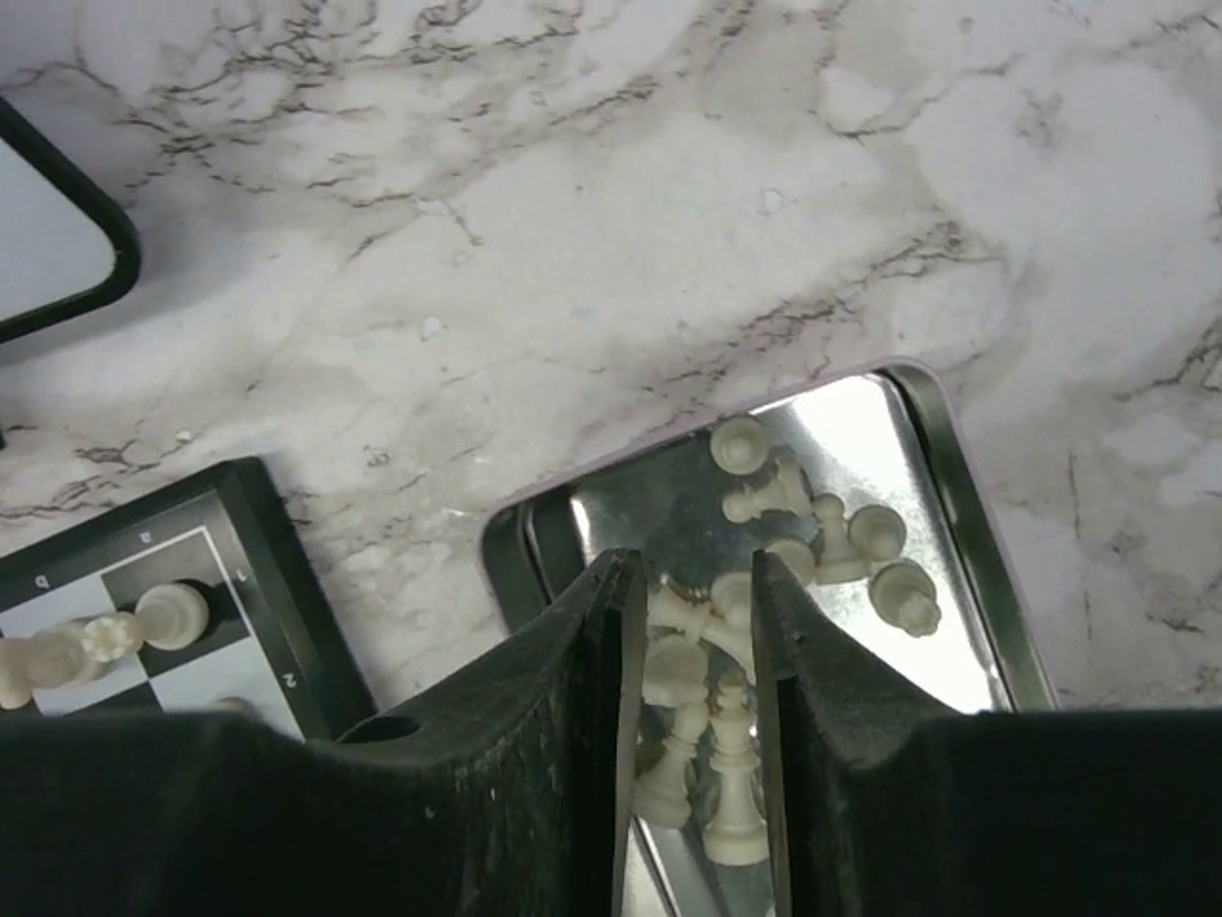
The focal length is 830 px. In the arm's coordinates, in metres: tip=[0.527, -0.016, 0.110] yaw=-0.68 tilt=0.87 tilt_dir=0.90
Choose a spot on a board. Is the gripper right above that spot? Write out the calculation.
Board: at (205, 535)
Where the gripper would land: (713, 528)
Offset right in the image ≈ -0.138 m
Offset up in the image ≈ 0.000 m
Image right, in the arm's axes = (cos(yaw), sin(yaw)) = (cos(-0.68), sin(-0.68)) = (0.778, -0.629)
Image up, in the arm's axes = (-sin(yaw), cos(yaw)) = (0.629, 0.778)
Move = offset right × image right + offset up × image up = -0.138 × (0.778, -0.629) + 0.000 × (0.629, 0.778) = (-0.107, 0.087) m
New position = tip + move = (0.527, -0.016) + (-0.107, 0.087) = (0.420, 0.071) m
Distance to move = √((-0.107)² + 0.087²) = 0.138 m
Lined up (within 0.02 m)? 0.138 ≥ 0.02, so no
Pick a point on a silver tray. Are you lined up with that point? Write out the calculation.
Silver tray: at (869, 428)
Where the gripper would land: (713, 528)
Offset right in the image ≈ 0.046 m
Offset up in the image ≈ 0.028 m
Image right, in the arm's axes = (cos(yaw), sin(yaw)) = (cos(-0.68), sin(-0.68)) = (0.778, -0.629)
Image up, in the arm's axes = (-sin(yaw), cos(yaw)) = (0.629, 0.778)
Move = offset right × image right + offset up × image up = 0.046 × (0.778, -0.629) + 0.028 × (0.629, 0.778) = (0.053, -0.007) m
New position = tip + move = (0.527, -0.016) + (0.053, -0.007) = (0.580, -0.023) m
Distance to move = √(0.053² + (-0.007)²) = 0.053 m
Lined up (within 0.02 m)? 0.053 ≥ 0.02, so no
